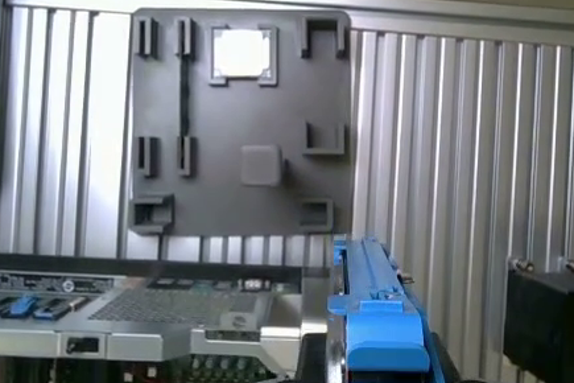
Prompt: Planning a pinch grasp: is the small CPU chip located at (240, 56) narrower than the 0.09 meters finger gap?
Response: Yep.

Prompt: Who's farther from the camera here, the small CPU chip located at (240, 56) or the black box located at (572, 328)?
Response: The small CPU chip.

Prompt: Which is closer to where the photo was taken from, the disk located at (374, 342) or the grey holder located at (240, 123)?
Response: The disk.

